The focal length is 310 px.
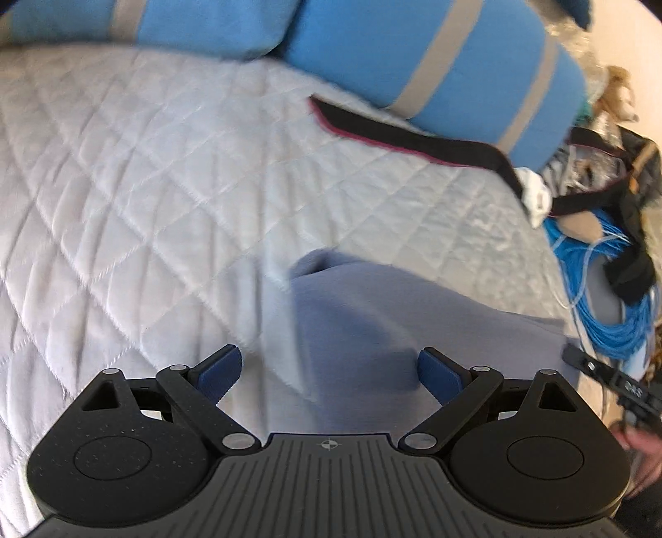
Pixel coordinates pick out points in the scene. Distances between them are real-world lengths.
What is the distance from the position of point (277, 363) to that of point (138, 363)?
7.7cm

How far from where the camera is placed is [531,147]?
470 mm

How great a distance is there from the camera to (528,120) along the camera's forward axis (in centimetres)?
42.1

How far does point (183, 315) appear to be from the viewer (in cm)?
15.3

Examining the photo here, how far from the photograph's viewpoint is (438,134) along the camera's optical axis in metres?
0.429

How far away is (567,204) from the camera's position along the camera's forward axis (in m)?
0.504

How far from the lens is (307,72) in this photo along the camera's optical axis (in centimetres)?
33.7

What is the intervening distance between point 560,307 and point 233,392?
520 mm

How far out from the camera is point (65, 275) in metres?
0.127

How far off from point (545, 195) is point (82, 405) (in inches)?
26.72

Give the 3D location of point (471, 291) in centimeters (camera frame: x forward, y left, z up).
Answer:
(29.9, -15.1, -1.3)

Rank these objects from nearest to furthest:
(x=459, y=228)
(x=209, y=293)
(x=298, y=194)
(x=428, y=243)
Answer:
1. (x=209, y=293)
2. (x=298, y=194)
3. (x=428, y=243)
4. (x=459, y=228)

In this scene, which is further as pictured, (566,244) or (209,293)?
(566,244)

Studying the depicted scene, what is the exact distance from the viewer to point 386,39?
0.304 m

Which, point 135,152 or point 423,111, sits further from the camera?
point 423,111

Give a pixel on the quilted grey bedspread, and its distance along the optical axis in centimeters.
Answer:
(145, 186), 17.5 centimeters

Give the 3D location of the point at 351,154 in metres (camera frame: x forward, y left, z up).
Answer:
(0.312, -0.026, 0.134)

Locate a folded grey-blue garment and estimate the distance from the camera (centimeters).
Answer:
(393, 315), 15.3 centimeters

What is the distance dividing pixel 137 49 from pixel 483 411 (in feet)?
1.436
